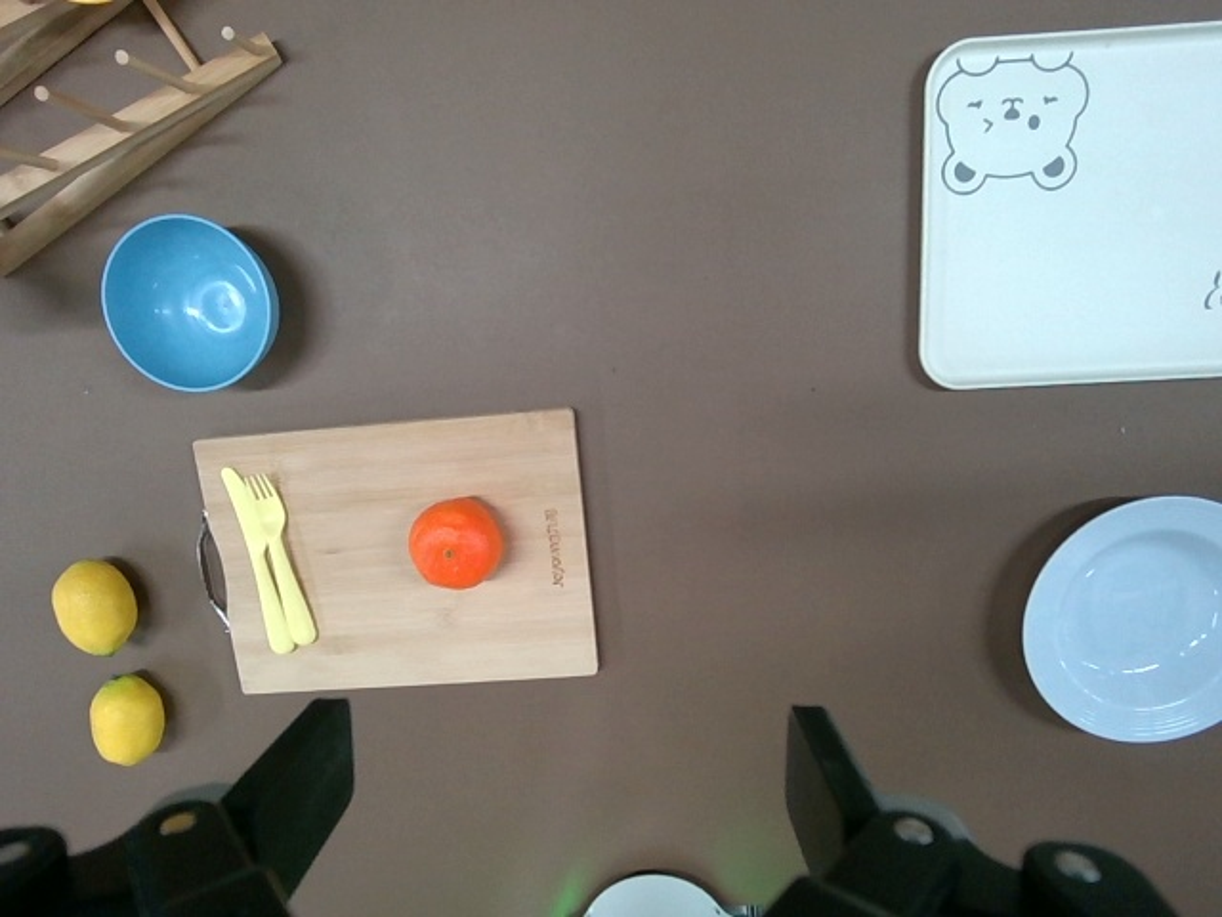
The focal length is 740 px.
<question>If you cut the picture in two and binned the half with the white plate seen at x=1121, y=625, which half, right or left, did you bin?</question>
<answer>right</answer>
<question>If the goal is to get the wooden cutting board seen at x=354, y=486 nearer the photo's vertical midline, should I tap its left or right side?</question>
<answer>left</answer>
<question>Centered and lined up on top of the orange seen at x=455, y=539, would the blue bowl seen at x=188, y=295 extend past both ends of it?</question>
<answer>yes</answer>
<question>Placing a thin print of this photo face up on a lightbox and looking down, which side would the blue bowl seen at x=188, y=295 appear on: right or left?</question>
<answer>left</answer>
